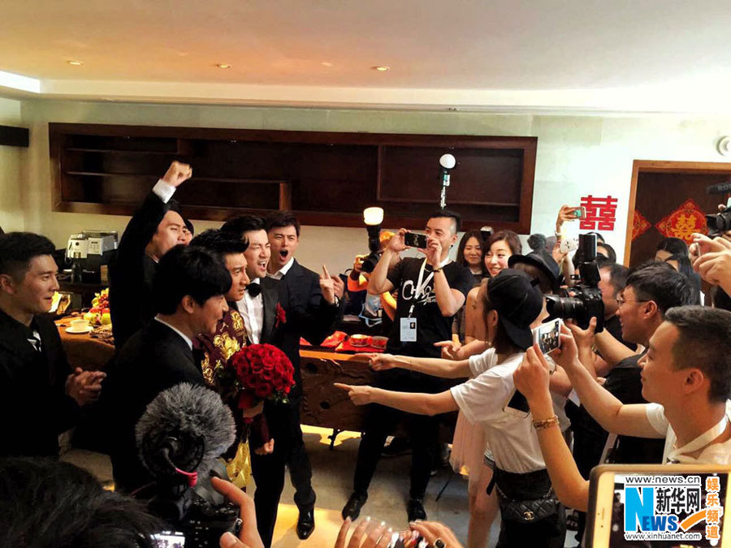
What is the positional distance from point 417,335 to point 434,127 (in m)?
2.69

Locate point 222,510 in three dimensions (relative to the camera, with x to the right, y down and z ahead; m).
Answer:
(-0.27, 0.44, 1.05)

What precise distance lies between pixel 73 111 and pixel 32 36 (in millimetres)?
2635

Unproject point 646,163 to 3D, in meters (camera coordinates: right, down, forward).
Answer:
(2.48, -0.97, 4.98)

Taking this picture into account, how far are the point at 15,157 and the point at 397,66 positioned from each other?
4520 mm

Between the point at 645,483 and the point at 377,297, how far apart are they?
3558mm

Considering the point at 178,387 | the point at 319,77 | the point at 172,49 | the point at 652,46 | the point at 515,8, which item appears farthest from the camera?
the point at 319,77

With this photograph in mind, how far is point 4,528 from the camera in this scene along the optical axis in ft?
1.97

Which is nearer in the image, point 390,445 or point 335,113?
point 390,445

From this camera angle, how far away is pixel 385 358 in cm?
243

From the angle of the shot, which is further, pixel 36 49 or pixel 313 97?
pixel 313 97

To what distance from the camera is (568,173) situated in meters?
5.11

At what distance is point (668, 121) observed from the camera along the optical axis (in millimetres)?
4934

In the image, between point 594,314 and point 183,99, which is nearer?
point 594,314

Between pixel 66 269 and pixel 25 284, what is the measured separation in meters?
3.95

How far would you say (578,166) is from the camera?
509cm

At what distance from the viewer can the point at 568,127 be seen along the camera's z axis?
5047mm

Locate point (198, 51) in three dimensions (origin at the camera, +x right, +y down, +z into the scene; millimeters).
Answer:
(-1050, -1400, 3553)

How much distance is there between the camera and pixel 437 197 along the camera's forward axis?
17.4 feet

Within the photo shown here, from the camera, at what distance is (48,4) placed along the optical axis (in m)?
2.66

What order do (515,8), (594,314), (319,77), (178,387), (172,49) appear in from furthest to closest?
(319,77) > (172,49) > (515,8) > (594,314) > (178,387)

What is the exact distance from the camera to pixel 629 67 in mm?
3572

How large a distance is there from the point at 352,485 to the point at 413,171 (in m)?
3.02
